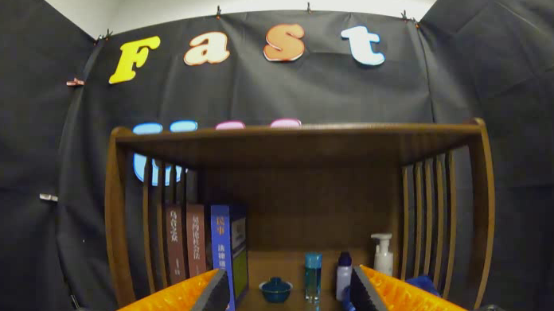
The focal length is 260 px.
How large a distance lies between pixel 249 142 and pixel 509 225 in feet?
2.899

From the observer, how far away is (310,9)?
4.318 ft

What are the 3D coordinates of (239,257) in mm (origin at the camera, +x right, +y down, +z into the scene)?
(-85, 255, 528)

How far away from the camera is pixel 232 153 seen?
0.442m

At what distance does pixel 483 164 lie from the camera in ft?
0.954

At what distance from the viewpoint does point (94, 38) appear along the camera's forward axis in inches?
50.94

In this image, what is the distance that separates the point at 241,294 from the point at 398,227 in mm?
428

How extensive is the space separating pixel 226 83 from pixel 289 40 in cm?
39.8

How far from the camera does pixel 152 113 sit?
108.2 cm

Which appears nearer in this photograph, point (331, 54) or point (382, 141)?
point (382, 141)

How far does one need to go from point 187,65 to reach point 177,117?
0.321 metres

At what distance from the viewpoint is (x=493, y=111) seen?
70.0 cm

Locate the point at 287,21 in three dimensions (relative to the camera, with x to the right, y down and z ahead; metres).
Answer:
(0.048, -0.814, 1.215)

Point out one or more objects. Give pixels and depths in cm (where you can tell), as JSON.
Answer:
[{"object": "white pump dispenser", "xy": [383, 254], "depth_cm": 50.2}, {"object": "small dark teal lidded bowl", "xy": [275, 289], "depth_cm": 49.9}, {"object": "open-fronted cabinet", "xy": [300, 143], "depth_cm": 37.8}, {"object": "slim clear teal bottle", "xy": [314, 276]}]

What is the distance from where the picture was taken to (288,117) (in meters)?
1.037

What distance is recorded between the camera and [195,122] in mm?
1056

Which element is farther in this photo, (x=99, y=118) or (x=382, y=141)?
(x=99, y=118)

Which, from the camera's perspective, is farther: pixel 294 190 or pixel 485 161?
pixel 294 190
